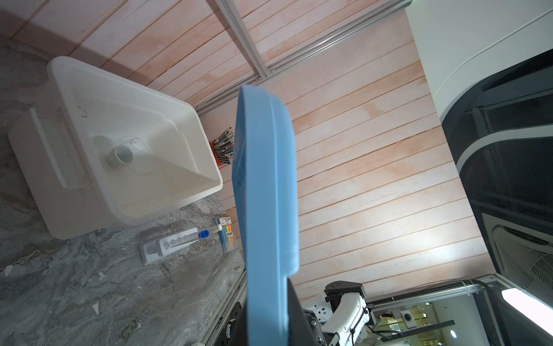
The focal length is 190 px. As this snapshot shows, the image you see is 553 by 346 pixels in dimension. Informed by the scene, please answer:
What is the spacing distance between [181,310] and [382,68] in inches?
40.13

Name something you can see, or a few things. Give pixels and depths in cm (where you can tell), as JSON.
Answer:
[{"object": "blue-capped tube", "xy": [191, 238], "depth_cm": 52.0}, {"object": "small white bowl", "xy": [121, 156], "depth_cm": 45.4}, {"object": "white rack", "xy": [158, 248], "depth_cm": 44.3}, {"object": "bin", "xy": [134, 99], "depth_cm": 38.5}, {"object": "clear glass vessel", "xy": [143, 146]}]

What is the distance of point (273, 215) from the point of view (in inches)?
2.56

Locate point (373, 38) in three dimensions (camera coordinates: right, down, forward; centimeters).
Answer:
(40.1, -51.0, 75.3)

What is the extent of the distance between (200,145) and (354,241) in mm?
732

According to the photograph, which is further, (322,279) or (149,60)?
(322,279)

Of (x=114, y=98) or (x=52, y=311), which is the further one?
(x=114, y=98)

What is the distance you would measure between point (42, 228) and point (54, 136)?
0.17m

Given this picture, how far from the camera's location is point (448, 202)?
0.77 meters

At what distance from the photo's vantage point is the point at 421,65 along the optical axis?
736 millimetres

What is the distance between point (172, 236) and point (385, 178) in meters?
0.80

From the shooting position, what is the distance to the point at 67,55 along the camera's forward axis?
1.387 feet

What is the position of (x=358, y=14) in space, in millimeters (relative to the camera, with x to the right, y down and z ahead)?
(322, -566, 713)

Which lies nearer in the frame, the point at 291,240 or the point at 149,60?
the point at 291,240

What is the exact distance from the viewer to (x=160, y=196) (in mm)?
548

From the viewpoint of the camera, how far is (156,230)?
19.88 inches

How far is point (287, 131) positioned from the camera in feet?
0.25

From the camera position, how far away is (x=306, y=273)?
0.91 meters
